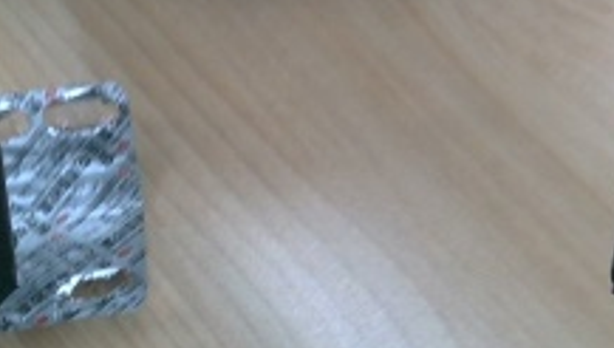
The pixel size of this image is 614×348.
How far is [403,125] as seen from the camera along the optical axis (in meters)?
0.228

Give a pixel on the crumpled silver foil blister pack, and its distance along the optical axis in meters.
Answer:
(60, 205), 0.193 meters

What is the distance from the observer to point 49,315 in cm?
16.2

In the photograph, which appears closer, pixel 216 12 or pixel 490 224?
pixel 490 224

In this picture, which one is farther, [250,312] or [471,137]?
[471,137]

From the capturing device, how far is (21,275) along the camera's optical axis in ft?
0.568

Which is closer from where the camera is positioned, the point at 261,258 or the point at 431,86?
the point at 261,258

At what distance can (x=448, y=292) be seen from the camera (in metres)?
0.205

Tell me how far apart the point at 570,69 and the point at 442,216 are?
8.5 centimetres

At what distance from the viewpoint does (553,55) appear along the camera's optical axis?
249 millimetres

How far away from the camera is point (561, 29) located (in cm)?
25.5

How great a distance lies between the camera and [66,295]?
0.556 feet

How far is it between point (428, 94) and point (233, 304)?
0.347 ft

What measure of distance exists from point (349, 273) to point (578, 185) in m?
0.090

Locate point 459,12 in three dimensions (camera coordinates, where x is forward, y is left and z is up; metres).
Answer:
(0.252, -0.062, 0.066)

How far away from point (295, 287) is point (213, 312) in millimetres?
27

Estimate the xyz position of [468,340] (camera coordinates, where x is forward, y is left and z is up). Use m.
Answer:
(0.200, -0.049, -0.051)

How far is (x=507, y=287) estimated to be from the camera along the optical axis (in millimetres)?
209
